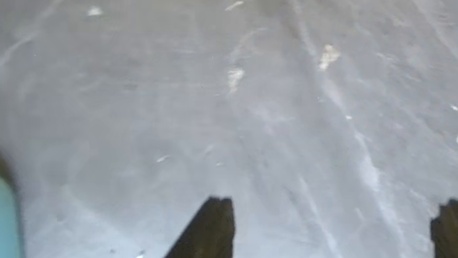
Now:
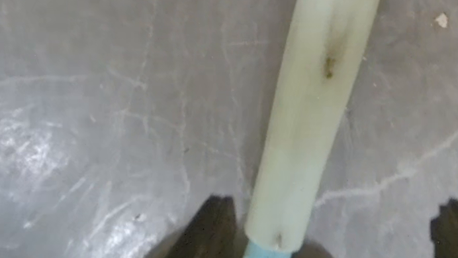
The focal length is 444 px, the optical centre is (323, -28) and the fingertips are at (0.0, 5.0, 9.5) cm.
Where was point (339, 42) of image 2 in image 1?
out of view
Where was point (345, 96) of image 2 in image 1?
out of view
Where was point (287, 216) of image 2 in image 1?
out of view
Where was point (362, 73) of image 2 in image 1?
out of view
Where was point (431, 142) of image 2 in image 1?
[43, 3]
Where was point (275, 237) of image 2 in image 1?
out of view
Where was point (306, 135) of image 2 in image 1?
out of view
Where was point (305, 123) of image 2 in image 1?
out of view
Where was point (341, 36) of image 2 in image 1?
out of view
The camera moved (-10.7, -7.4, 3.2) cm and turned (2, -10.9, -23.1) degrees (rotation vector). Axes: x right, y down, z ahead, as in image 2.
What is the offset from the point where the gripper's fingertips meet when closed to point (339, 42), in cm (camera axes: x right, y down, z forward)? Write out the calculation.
Same point in image 1: out of view, so can't triangulate
Estimated depth ≈ 12.5 cm
Right of the camera ≈ 0.5 cm
Down from the camera ≈ 1.8 cm
From the fingertips = (right, down, depth) - fingertips = (0.5, 1.8, 12.5) - (0.0, 5.0, 9.5) = (0.5, -3.2, 3.0) cm
Would the fingertips close on that exact spot? no
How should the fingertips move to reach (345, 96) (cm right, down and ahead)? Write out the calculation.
Same point in image 1: out of view, so can't triangulate
Estimated depth ≈ 12.8 cm
Right of the camera ≈ 0.6 cm
Down from the camera ≈ 3.3 cm
From the fingertips = (right, down, depth) - fingertips = (0.6, 3.3, 12.8) - (0.0, 5.0, 9.5) = (0.6, -1.7, 3.3) cm
Would the fingertips close on that exact spot? no
